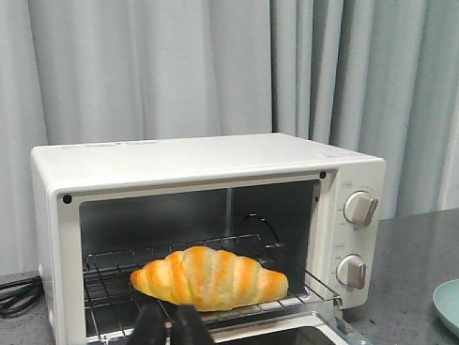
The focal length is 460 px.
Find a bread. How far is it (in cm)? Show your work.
Position in the image: (210, 279)
Opposite edges: (144, 267), (284, 295)
Size in the image = √((284 - 144)² + (295 - 267)²) = 143 px
Physical size ≈ 14.5 cm
Depth = focal length × physical size / size in the image = 460 × 14.5 / 143 = 46.6 cm
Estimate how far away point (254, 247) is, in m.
0.620
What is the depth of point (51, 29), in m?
0.666
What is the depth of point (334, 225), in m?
0.507
